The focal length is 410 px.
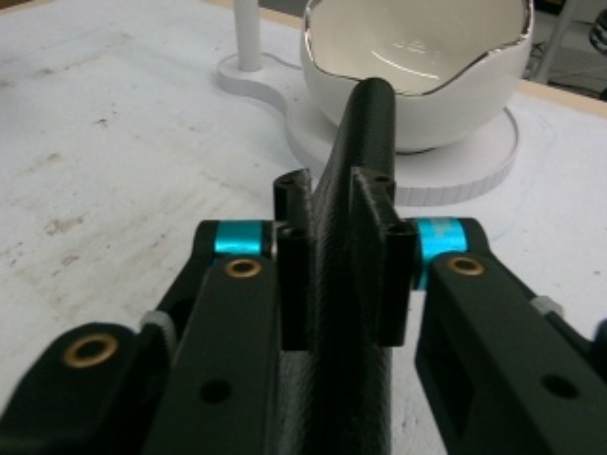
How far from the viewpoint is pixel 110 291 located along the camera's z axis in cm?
21.1

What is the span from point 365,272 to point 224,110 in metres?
0.271

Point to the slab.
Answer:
(349,228)

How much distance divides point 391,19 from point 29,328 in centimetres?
29.5

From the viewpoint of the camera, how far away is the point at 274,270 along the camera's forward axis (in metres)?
0.074

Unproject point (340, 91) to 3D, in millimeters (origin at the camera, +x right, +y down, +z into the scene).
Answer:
(21, -76, 232)

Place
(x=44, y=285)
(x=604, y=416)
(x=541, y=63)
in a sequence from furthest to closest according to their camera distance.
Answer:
(x=541, y=63), (x=44, y=285), (x=604, y=416)

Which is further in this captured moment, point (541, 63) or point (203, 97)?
point (541, 63)

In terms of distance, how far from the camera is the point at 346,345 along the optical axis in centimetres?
9.4

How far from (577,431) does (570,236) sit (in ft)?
0.764

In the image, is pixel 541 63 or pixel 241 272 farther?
pixel 541 63

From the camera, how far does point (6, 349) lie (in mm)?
187

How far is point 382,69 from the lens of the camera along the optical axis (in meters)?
0.301

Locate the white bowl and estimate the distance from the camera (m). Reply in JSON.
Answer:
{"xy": [418, 65], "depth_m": 0.297}

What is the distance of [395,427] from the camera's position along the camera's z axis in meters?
0.166

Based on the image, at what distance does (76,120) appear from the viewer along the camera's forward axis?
32.5 cm

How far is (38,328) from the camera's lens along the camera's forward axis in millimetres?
195

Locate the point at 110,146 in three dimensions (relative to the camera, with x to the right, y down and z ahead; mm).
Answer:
(-141, -59, 299)

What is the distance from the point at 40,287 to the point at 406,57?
27.6 centimetres
